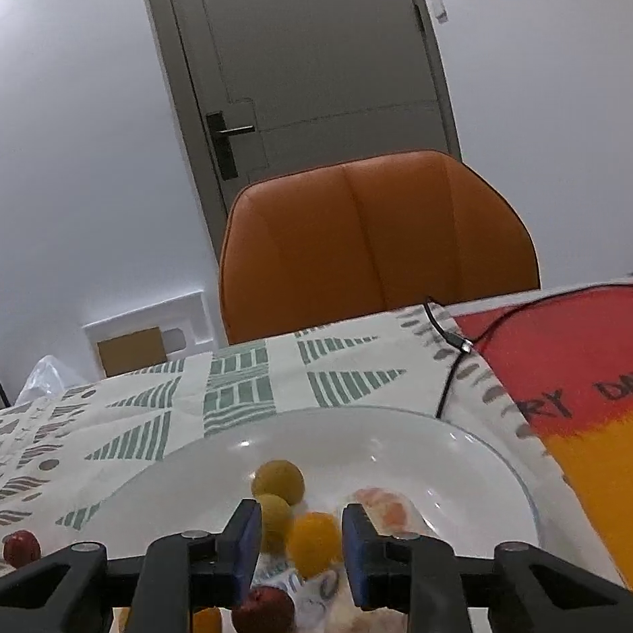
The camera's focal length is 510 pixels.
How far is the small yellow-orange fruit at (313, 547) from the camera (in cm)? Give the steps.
Actual size ≈ 2.9 cm
Opposite edges: (312, 511), (314, 577)
Apparent size = √((314 − 312)² + (577 − 511)²) = 66 px
Distance from the camera = focal length × actual size / apparent size = 510 × 2.9 / 66 = 22.4 cm
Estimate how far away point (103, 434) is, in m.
0.407
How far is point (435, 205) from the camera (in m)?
0.730
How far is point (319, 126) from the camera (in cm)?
149.9
